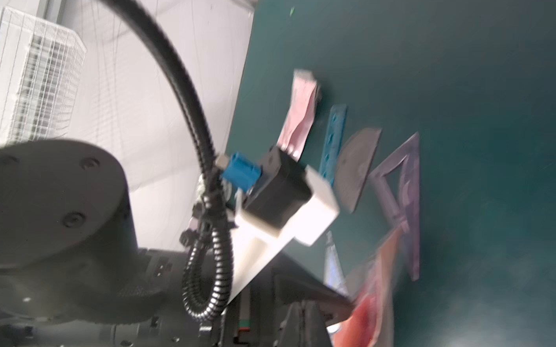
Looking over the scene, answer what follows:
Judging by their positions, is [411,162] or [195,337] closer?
[195,337]

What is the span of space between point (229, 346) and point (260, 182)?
9.9 cm

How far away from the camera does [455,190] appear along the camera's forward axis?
0.223 meters

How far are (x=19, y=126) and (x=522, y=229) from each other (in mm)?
755

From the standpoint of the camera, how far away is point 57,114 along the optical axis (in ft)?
1.839

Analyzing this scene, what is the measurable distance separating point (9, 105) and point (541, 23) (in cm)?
76.6

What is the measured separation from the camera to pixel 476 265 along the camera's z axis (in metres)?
0.201

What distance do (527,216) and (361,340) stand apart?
152 mm

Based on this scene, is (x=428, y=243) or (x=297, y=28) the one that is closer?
(x=428, y=243)

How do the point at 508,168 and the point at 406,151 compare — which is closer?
the point at 508,168

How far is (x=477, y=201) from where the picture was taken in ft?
0.681

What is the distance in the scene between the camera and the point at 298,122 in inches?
16.31

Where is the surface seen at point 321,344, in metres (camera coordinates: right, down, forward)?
(0.011, 0.040, 0.066)

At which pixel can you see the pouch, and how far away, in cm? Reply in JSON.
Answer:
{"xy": [368, 306], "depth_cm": 21.5}

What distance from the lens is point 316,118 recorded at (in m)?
0.410

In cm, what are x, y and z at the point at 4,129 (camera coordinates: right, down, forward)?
(-49.3, -7.5, 51.8)

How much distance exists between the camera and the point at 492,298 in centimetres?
18.8

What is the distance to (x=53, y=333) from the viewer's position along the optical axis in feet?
0.558
